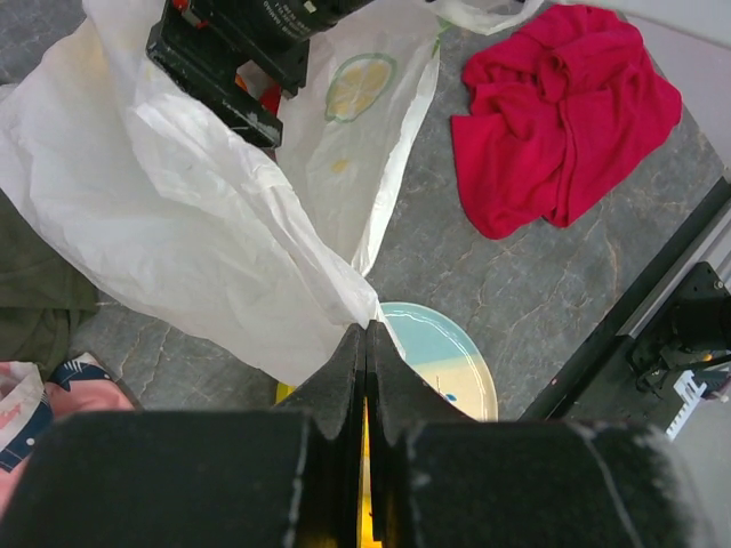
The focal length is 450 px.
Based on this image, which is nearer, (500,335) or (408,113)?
(408,113)

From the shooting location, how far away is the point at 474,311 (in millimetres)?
465

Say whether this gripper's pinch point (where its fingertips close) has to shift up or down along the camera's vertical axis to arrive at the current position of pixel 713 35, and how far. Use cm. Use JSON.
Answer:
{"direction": "up", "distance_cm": 13.3}

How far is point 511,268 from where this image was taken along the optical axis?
0.489 metres

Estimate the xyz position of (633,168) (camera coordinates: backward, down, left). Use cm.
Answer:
(-56.7, -13.7, -33.4)

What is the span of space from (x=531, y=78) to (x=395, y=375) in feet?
1.748

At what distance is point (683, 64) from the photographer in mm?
640

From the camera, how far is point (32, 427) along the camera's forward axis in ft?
0.885

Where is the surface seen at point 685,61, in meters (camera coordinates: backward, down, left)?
(-0.637, -0.309, -0.452)

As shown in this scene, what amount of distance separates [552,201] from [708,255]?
28.2 cm

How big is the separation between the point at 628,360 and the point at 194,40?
1.762 ft

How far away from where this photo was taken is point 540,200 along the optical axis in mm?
497

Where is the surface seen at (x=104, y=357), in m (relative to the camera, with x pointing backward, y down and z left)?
(-0.344, 0.064, 0.208)

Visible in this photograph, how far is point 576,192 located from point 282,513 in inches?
22.17

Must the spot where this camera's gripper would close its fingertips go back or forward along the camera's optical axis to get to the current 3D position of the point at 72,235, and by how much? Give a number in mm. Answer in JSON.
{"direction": "forward", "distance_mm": 128}

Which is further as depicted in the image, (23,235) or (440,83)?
(440,83)

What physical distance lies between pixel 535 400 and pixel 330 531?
0.468 m

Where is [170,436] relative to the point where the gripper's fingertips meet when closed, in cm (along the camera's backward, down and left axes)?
(11.7, -0.7, 1.3)

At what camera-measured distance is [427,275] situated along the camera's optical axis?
0.453 metres

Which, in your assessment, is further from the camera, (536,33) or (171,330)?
(536,33)

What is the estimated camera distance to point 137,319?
357 mm

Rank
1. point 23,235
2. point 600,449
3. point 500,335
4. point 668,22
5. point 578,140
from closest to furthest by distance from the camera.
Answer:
point 600,449 < point 668,22 < point 23,235 < point 500,335 < point 578,140

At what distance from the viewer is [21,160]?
295mm

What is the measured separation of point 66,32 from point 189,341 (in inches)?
11.06

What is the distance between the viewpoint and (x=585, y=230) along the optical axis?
53.6 centimetres

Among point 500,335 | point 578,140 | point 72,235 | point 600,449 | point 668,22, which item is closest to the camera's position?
point 600,449

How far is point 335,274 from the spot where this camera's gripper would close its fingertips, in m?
0.022
